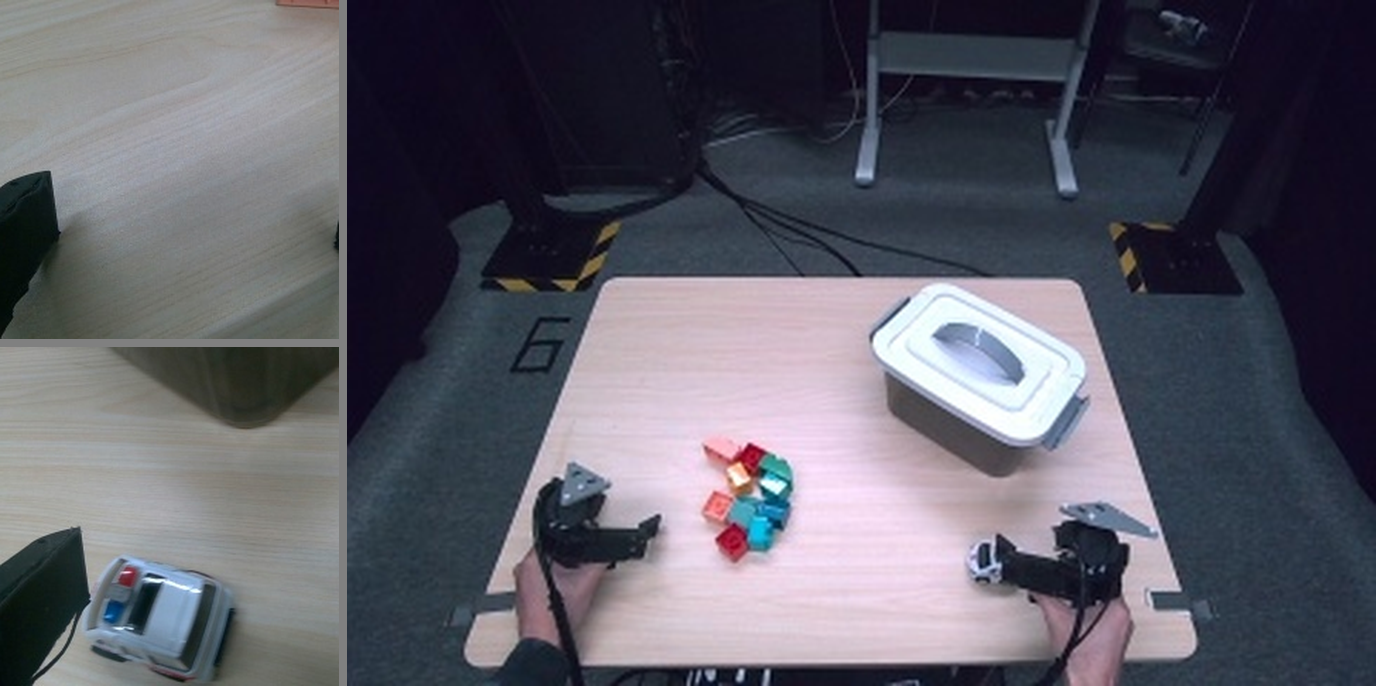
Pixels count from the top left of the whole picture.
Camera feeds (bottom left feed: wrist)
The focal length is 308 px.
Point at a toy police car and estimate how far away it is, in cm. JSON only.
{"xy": [160, 618], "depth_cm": 10.4}
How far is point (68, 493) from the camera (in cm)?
19.1
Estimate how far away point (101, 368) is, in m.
0.25
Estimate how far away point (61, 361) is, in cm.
26.7
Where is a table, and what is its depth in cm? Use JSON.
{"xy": [302, 488], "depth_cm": 16.2}
